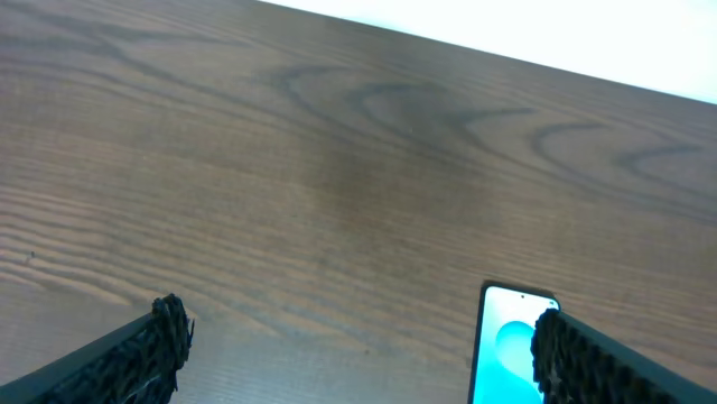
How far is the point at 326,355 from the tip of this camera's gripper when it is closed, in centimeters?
24.8

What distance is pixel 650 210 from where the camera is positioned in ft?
1.284

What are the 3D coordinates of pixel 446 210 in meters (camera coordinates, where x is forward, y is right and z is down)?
(0.370, 0.086, 0.008)

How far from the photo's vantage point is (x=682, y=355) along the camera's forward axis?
34.8 centimetres

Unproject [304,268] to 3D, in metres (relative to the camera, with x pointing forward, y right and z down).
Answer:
(0.340, -0.053, 0.062)

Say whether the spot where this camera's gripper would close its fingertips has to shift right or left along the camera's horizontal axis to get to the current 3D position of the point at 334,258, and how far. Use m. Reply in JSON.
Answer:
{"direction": "left", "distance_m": 0.024}

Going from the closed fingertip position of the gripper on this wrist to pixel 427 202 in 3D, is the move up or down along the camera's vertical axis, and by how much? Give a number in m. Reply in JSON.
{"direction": "up", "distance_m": 0.034}

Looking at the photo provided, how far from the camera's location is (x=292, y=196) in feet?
1.179

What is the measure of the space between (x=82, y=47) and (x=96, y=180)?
0.156 meters

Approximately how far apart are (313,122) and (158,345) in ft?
1.055

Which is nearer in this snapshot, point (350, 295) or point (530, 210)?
point (350, 295)

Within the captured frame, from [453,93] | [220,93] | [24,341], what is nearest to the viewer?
[24,341]

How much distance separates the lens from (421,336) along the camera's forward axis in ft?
1.089

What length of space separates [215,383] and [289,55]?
1.100 feet

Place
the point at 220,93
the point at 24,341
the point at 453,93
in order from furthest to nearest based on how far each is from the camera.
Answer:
the point at 453,93
the point at 220,93
the point at 24,341

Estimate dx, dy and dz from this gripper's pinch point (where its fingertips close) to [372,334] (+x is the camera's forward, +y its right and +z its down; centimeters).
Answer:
(23.3, 1.1, 8.6)

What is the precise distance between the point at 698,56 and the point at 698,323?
0.929 feet

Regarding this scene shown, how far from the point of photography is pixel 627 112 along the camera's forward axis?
0.427 metres

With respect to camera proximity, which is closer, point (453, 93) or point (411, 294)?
point (411, 294)

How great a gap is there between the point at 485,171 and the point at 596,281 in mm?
155

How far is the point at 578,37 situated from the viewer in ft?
1.288

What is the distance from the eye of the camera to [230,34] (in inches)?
16.05

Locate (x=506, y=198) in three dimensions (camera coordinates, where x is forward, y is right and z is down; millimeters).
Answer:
(380, 152, -5)

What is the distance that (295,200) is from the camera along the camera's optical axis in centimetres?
35.8

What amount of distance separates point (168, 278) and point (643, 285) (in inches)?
18.18

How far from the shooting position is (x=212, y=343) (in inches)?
12.35

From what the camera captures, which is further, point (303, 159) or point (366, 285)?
point (303, 159)
